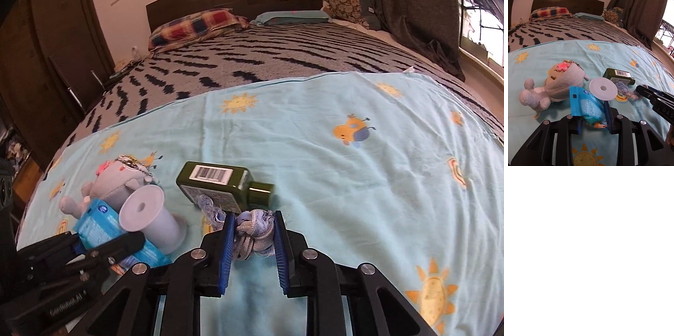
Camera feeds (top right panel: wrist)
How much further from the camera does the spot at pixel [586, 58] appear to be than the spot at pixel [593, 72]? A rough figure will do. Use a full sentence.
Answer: The camera's distance to the spot at pixel [586, 58] is greater than its distance to the spot at pixel [593, 72] by 3 cm.
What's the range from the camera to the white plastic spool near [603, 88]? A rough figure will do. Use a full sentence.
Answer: From where the picture was taken, the white plastic spool near [603, 88] is about 13 cm away.
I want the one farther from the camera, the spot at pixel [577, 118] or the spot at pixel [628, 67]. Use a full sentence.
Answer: Of the spot at pixel [577, 118] and the spot at pixel [628, 67], the more remote from the camera is the spot at pixel [628, 67].
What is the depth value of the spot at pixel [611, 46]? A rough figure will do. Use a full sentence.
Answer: The camera sees the spot at pixel [611, 46] at a depth of 35 cm.
